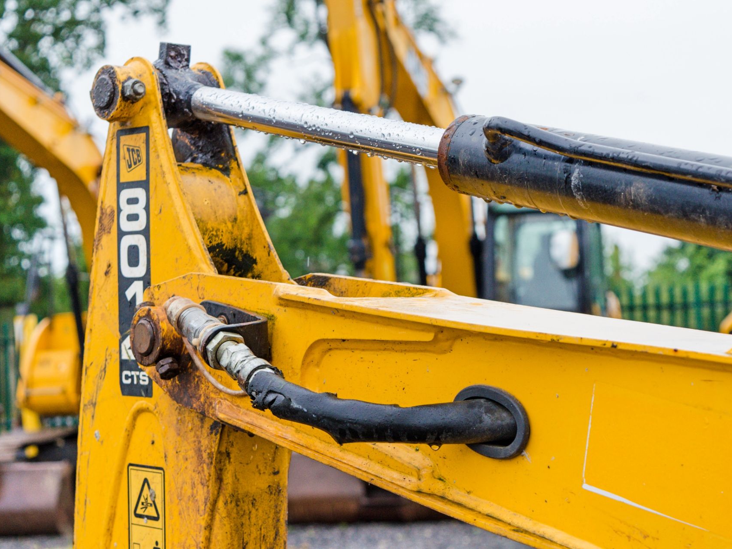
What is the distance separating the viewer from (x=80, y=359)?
23.0 feet

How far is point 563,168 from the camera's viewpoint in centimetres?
117

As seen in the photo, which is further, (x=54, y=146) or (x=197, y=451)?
(x=54, y=146)

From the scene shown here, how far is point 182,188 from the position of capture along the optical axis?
5.71 feet

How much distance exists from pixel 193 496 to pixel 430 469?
55 centimetres

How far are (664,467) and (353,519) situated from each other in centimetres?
468

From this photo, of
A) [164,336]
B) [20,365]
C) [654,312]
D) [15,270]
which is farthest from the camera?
[15,270]

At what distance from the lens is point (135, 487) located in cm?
172

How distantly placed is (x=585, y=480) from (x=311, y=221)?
49.1ft

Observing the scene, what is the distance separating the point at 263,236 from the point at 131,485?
25.2 inches

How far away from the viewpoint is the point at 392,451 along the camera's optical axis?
1.38m

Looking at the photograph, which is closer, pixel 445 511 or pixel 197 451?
pixel 445 511

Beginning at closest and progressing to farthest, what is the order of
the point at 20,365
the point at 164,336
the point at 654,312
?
the point at 164,336 → the point at 20,365 → the point at 654,312

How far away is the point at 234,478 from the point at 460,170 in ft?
2.64

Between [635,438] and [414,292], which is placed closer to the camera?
[635,438]

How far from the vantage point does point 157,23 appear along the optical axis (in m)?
14.1

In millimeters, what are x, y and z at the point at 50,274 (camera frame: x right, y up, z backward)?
(-3655, 5, -9053)

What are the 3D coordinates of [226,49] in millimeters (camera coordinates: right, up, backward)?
(-3290, 5338, -18398)

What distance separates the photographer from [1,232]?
14.2 meters

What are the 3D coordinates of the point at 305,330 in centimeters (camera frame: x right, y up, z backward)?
(-11, -11, -148)

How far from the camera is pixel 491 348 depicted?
1.26 metres

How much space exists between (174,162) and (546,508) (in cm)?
108

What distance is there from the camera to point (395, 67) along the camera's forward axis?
581 cm
